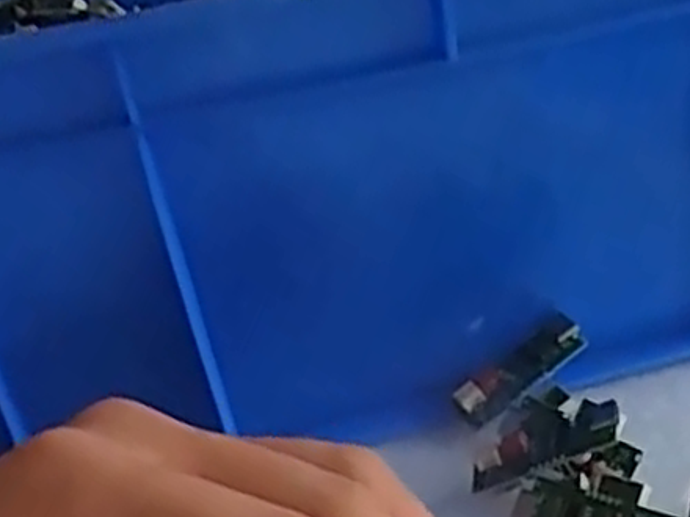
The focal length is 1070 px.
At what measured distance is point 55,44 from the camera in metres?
0.235

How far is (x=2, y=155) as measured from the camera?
0.252 m

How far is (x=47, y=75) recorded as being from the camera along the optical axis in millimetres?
240

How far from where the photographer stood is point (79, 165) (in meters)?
0.252

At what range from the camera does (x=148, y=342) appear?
27.3 cm

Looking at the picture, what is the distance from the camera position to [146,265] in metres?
0.264

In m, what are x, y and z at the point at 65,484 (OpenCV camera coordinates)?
(-0.047, 0.038, 0.180)

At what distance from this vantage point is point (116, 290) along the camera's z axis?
0.267 metres

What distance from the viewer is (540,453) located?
251 millimetres

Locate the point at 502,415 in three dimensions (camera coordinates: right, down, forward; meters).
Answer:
(0.041, 0.041, 0.274)

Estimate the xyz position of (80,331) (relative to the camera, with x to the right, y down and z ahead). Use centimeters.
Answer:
(-6.6, 1.9, 27.2)

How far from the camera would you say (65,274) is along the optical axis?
0.266 metres
